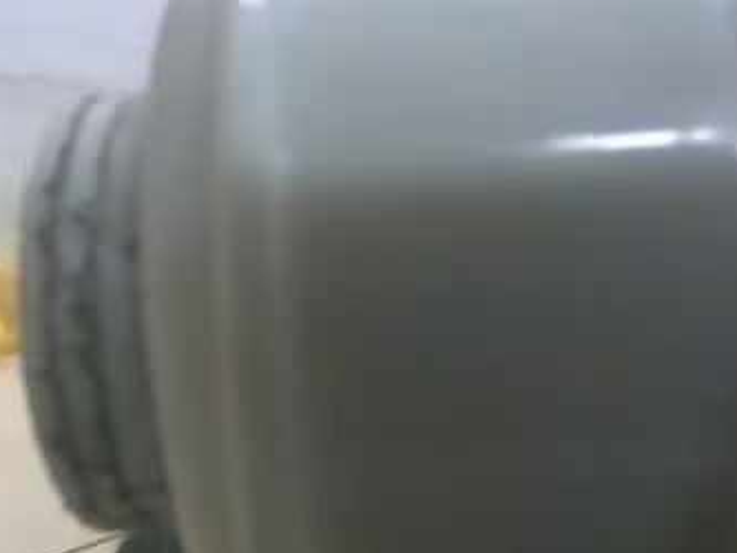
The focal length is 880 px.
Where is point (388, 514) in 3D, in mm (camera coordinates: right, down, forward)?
(1, 14, 50)

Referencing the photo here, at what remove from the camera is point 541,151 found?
0.05 m

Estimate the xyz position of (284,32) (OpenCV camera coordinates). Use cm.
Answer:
(-0.5, -1.5, 5.3)

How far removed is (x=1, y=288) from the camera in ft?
2.03

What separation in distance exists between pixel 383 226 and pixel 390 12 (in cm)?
1.5

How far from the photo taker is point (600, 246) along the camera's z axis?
0.05 m

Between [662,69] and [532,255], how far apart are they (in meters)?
0.01

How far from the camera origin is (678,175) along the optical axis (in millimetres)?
49

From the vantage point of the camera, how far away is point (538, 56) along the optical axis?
53 mm

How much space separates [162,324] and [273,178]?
0.035 feet

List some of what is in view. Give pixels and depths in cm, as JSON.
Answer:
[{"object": "white box", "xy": [552, 372], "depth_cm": 4.9}]

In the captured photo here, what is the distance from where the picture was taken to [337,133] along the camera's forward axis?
50 millimetres

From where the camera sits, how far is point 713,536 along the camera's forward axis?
0.162 feet

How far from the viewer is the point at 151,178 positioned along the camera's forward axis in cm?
5.1
